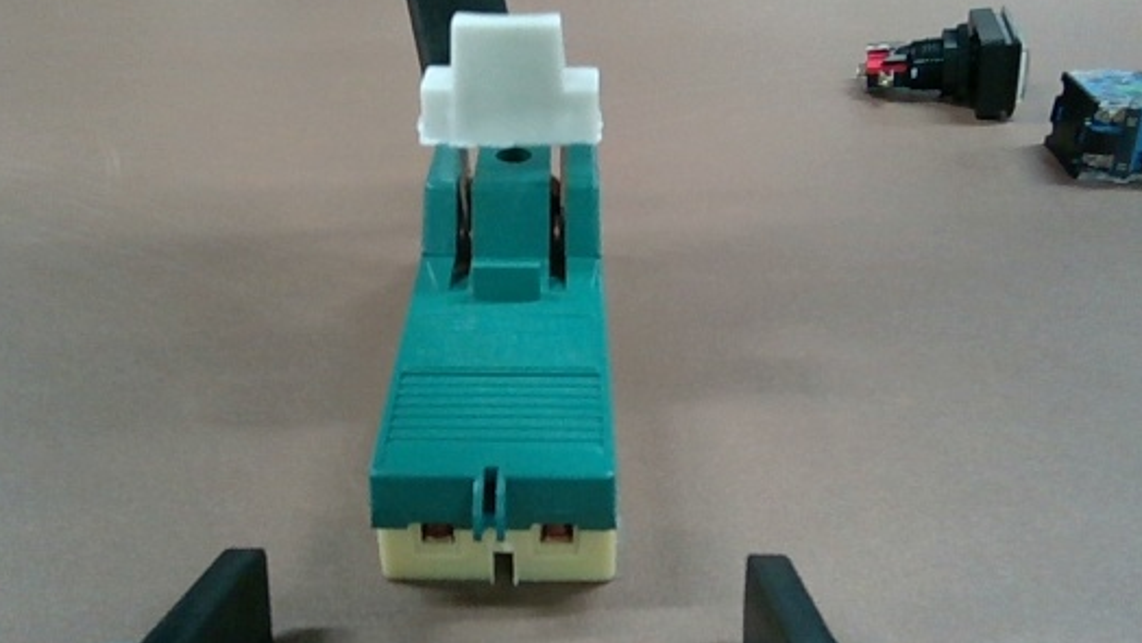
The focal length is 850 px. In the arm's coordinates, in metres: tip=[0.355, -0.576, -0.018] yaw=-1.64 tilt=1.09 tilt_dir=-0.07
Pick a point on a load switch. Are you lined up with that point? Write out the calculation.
Load switch: pixel (495, 410)
Spot straight below the gripper: (505, 607)
Error right in the picture ~ -0.001 m
Error up in the picture ~ 0.015 m
Picture right, in the arm's axes = (cos(yaw), sin(yaw)) = (cos(-1.64), sin(-1.64)) = (-0.069, -0.998)
Picture up, in the arm's axes = (-sin(yaw), cos(yaw)) = (0.998, -0.069)
Move = error right * picture right + error up * picture up = -0.001 * (-0.069, -0.998) + 0.015 * (0.998, -0.069) = (0.015, 0.000) m
Goal = tip + move = (0.355, -0.576) + (0.015, 0.000) = (0.370, -0.576) m
Length of the move = sqrt(0.015**2 + 0.000**2) = 0.015 m
Lined up (within 0.02 m)? 0.015 < 0.02, so yes
